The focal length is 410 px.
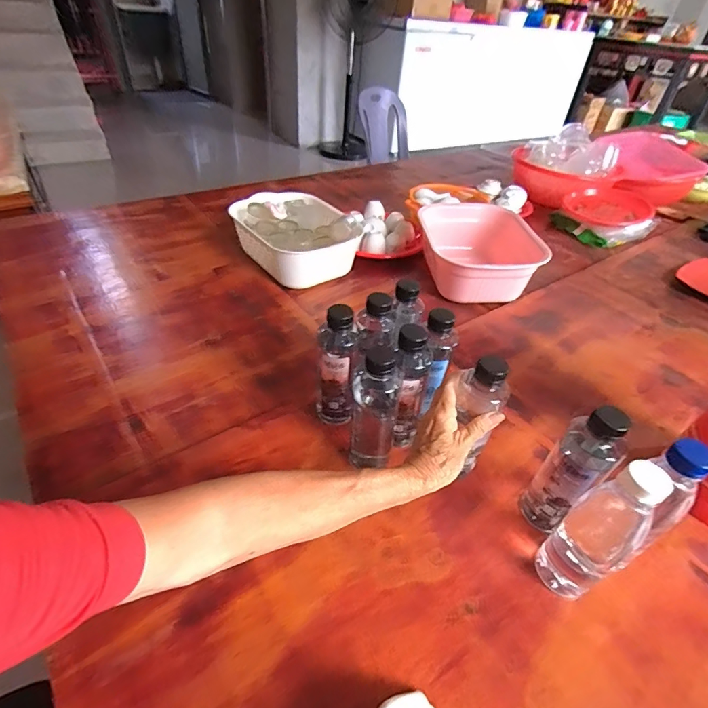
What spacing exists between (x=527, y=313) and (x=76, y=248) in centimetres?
98.1

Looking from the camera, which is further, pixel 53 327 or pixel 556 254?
pixel 556 254

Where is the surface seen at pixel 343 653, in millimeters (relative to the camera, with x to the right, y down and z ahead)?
(-10, 272, 371)

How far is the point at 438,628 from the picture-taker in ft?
1.295

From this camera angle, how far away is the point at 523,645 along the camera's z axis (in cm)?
38.8

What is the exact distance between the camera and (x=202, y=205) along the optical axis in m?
1.149

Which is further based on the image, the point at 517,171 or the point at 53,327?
the point at 517,171

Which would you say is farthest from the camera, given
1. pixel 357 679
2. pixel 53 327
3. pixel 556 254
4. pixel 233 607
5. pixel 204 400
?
pixel 556 254

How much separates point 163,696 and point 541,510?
1.331 ft

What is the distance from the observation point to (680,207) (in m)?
1.370

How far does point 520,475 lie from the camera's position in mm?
529

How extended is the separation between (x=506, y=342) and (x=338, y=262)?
0.376m

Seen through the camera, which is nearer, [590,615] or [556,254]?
[590,615]

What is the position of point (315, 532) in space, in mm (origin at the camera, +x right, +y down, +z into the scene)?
(-34, 156, 357)

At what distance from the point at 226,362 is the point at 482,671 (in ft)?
1.709

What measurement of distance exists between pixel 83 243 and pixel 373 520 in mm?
918

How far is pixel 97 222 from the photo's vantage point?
3.420 feet

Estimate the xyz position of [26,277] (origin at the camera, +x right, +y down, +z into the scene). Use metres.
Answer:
(-0.664, -0.156, 0.829)

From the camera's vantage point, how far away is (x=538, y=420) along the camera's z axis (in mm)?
604

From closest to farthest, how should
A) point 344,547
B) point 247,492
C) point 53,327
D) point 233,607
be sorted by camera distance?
point 247,492, point 233,607, point 344,547, point 53,327

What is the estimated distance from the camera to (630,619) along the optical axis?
0.410 metres

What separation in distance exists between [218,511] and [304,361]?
0.405 m

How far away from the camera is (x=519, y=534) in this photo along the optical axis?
47.0 centimetres
